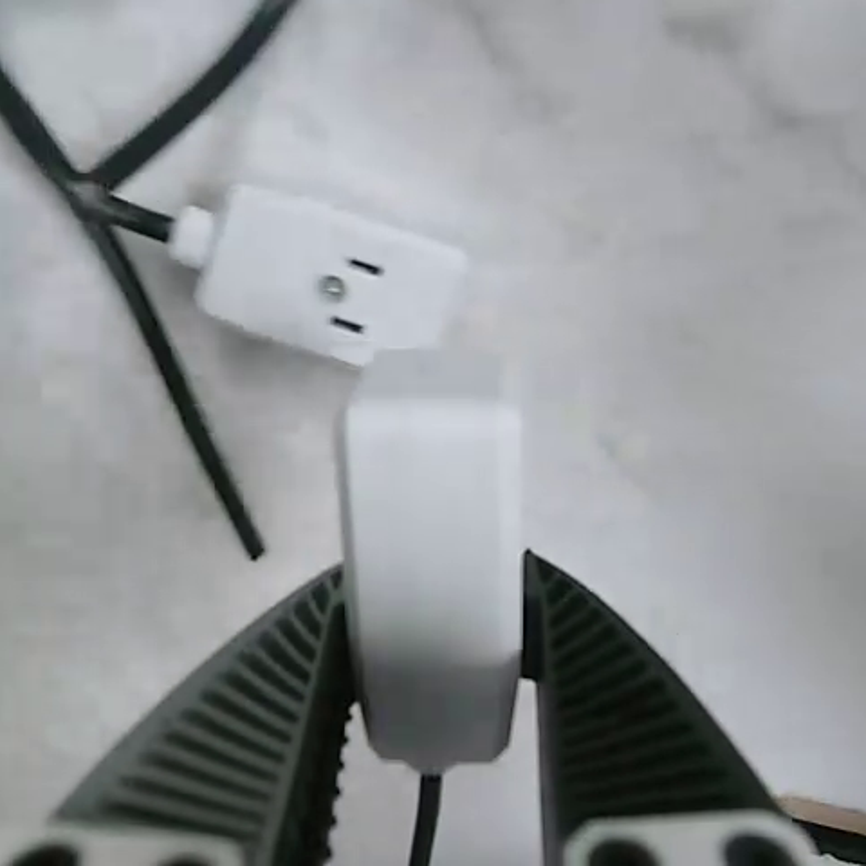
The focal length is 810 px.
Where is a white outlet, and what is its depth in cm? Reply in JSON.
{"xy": [307, 275], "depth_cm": 15.7}
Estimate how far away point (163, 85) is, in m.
0.166
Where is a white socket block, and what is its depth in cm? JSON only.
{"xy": [432, 423], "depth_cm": 9.5}
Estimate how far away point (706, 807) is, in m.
0.080
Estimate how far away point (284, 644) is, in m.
0.104
